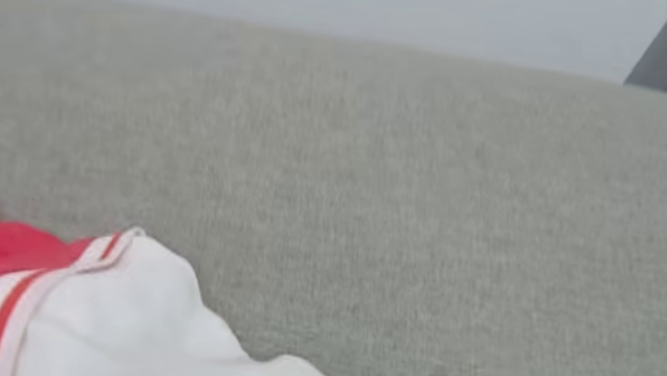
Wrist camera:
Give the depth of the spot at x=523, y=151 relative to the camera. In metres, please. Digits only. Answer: 0.273
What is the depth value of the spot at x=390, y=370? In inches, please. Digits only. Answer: 7.8
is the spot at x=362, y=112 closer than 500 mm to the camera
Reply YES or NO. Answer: YES
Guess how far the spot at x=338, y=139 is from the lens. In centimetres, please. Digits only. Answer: 25.8
